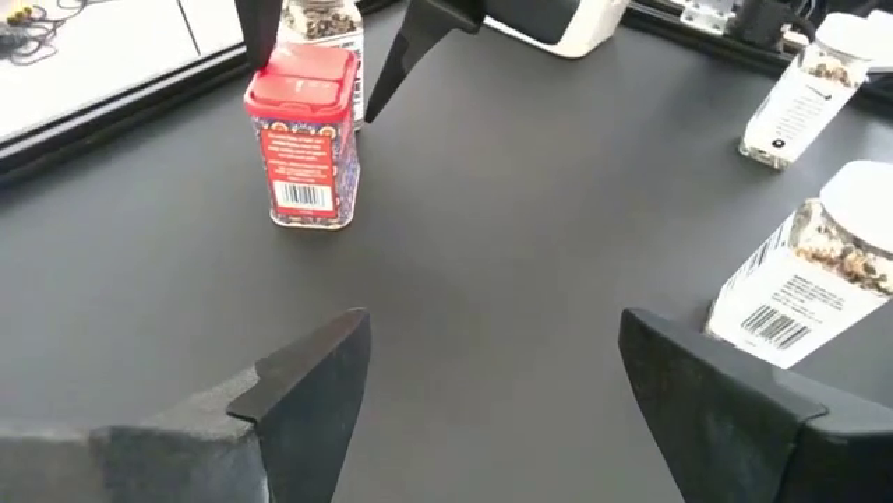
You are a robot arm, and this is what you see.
To center on the red-lidded jar at column 303, row 133, the arm must translate left.
Looking down the gripper's axis, the fingertips are behind the red-lidded jar at column 303, row 133 by 12.7 cm.
